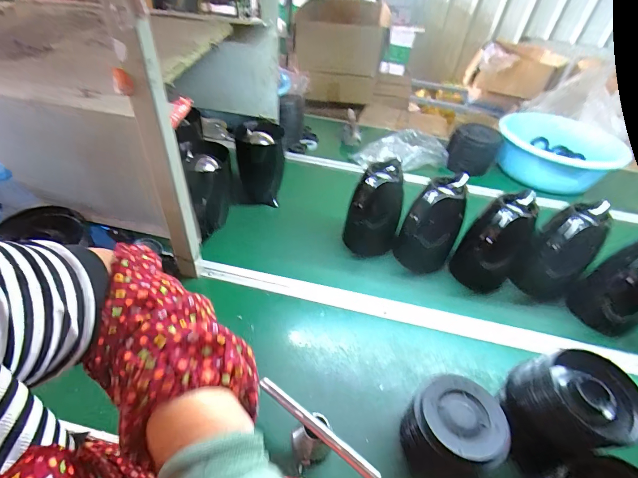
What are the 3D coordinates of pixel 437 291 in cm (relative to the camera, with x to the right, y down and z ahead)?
(26.6, 12.2, 76.3)

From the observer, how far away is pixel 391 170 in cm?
75.7

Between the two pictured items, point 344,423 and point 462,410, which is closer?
point 462,410

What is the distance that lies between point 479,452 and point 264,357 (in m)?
0.354

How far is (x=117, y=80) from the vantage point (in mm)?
456

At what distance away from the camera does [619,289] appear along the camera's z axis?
0.650 metres

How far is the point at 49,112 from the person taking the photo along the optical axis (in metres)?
0.569

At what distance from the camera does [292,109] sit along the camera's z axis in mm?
1198

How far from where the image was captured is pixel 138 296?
27.5 centimetres

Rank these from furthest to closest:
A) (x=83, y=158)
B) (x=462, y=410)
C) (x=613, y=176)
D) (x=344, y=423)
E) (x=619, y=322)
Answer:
(x=613, y=176) > (x=619, y=322) > (x=83, y=158) > (x=344, y=423) > (x=462, y=410)

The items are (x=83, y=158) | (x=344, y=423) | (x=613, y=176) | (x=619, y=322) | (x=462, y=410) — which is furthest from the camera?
(x=613, y=176)

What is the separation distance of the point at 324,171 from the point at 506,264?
23.03 inches

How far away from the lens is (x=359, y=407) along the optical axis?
0.550m

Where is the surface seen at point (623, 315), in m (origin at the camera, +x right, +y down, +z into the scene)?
(0.616, 0.158, 0.692)

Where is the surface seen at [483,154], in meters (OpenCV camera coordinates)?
(0.547, -0.276, 1.155)

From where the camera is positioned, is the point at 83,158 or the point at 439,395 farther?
the point at 83,158

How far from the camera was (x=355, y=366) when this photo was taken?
23.47 inches

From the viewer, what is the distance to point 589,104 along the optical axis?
1737 mm

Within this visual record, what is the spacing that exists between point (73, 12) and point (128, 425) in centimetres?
104.9

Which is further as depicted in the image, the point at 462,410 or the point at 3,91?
the point at 3,91

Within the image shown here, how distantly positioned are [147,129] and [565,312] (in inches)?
36.03

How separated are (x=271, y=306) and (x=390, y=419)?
0.302 metres

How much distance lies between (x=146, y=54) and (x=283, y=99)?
2.446ft
